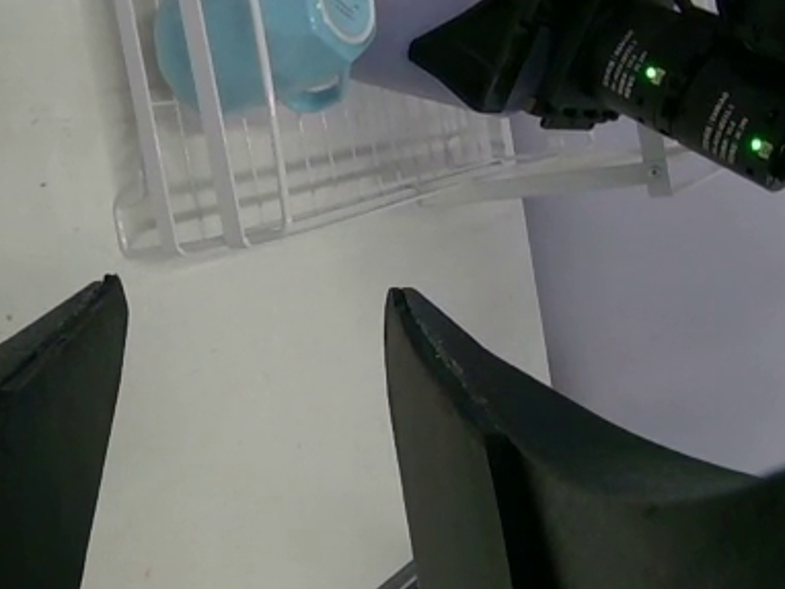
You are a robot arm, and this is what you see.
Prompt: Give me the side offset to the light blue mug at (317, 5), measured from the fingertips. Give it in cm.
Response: right: 1.9 cm

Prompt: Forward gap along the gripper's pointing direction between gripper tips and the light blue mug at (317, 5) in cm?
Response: approximately 25.5 cm

